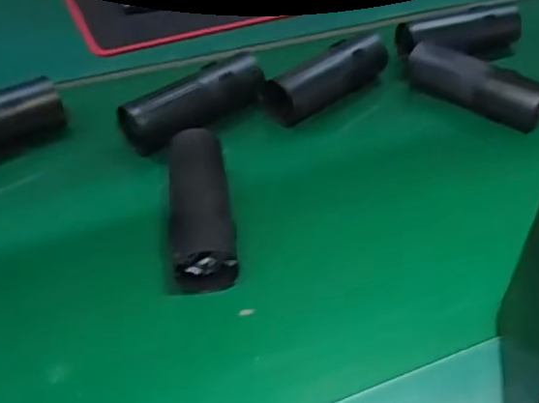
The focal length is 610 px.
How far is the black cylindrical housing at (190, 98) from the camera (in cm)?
66.2
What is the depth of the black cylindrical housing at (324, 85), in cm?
71.1
